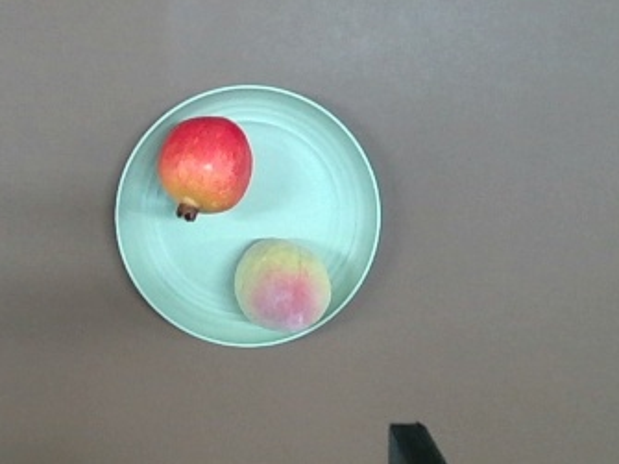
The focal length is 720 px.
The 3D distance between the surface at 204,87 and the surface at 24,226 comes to 7.9 inches.
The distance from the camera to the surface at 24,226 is 24.0 inches.
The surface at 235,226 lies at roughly 24.6 inches from the camera.
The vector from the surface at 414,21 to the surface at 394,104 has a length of 2.8 inches.
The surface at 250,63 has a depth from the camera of 23.7 inches.
